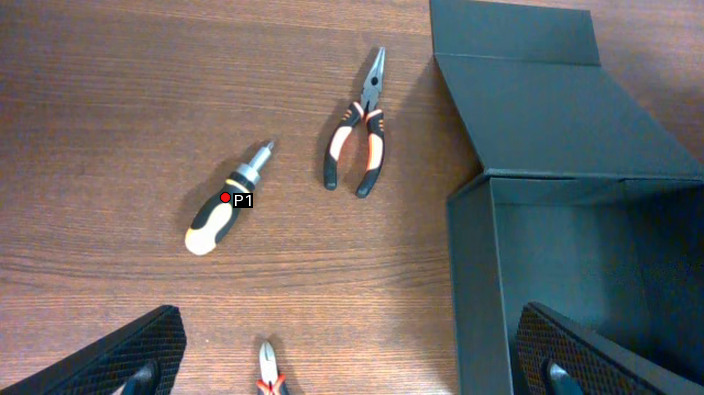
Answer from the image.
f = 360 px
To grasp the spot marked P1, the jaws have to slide left.
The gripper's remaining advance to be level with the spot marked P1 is twenty centimetres.
